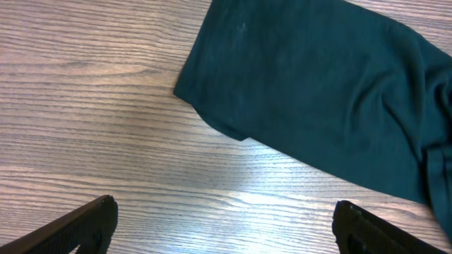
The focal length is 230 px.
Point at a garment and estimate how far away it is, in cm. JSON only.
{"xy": [313, 77], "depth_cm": 24.8}
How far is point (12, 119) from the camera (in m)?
0.240
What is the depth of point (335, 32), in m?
0.246
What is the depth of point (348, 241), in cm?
8.4
